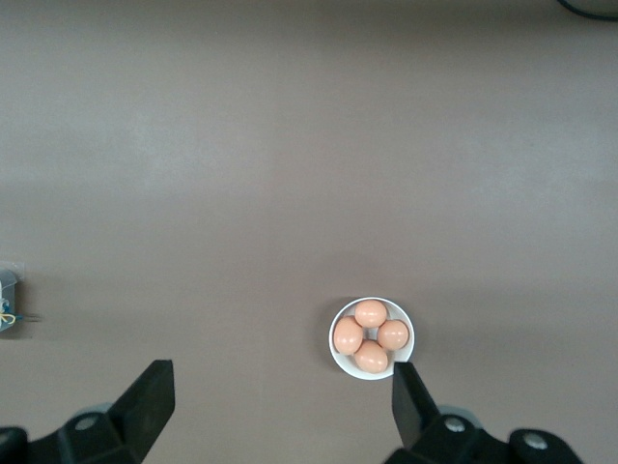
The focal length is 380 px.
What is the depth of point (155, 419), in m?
0.132
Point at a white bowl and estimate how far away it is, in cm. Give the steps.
Pixel: (346, 362)
Edges: (341, 368), (400, 308)
Span in the image = √((400 - 341)² + (368 - 308)²) = 84 px
Physical span ≈ 11.9 cm
Depth = focal length · physical span / span in the image = 380 · 11.9 / 84 = 53.8 cm
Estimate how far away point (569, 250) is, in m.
0.552
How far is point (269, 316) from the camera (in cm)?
57.0
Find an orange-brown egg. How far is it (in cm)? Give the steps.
Pixel: (349, 333)
Edges: (348, 316), (348, 354)
Span in the image = 354 - 316 = 38 px
Physical span ≈ 5.1 cm
Depth = focal length · physical span / span in the image = 380 · 5.1 / 38 = 51.0 cm
